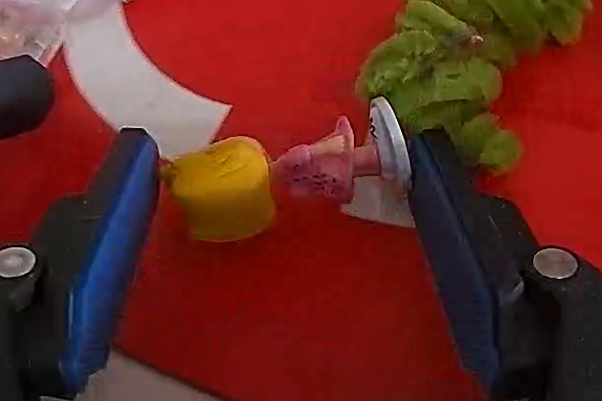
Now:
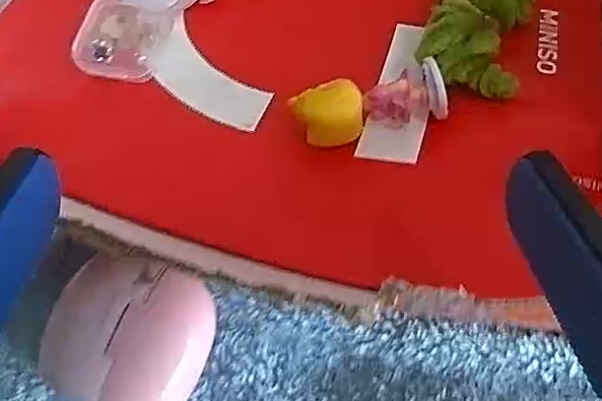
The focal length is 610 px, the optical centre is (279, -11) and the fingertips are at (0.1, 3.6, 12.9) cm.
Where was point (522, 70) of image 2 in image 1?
[594, 71]
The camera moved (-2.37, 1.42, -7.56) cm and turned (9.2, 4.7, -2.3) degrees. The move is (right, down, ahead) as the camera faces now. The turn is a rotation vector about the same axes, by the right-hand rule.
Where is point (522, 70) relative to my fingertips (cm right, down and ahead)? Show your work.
Match in image 1: (594, 71)
Lens distortion: large, but it mostly cancels out here
With the camera's turn undone = (594, 71) rotated by (-9.2, -4.7, 2.3) degrees = (538, 180)
Parallax in y = 180 - 70 = 110 px
Pixels from centre = 180 - (-11) = 191 px
Depth = (focal length * move down - pixels from centre * move ahead) / parallax = (610 * 1.42 - 191 * (-7.56)) / 110 = (866.2 - (-1443.96)) / 110 = 2310.16 / 110 = 21.0 cm
Right of the camera ~ 8.9 cm
Down from the camera ~ 3.0 cm
Offset = (right, down, depth) - fingertips = (8.9, 3.0, 21.0) - (0.1, 3.6, 12.9) = (8.8, -0.6, 8.1) cm
Between the fingers? no
